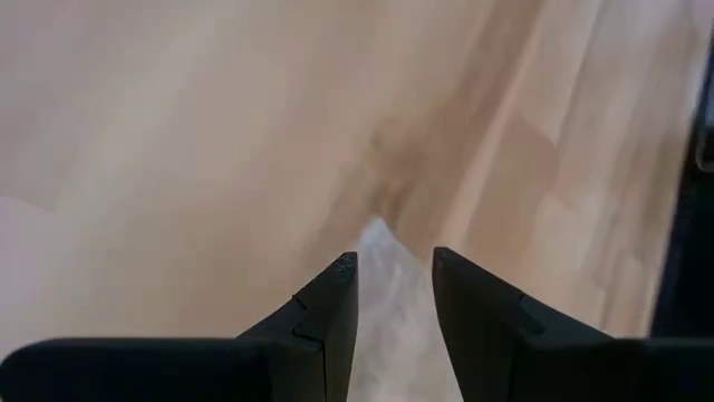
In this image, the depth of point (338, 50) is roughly 19.6 centimetres.
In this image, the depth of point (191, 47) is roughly 16.7 centimetres.
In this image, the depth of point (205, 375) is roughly 3.4 centimetres.
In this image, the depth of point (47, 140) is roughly 14.3 centimetres.
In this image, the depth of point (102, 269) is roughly 14.7 centimetres.
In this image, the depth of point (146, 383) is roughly 3.4 centimetres.
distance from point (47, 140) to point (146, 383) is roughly 15.6 centimetres
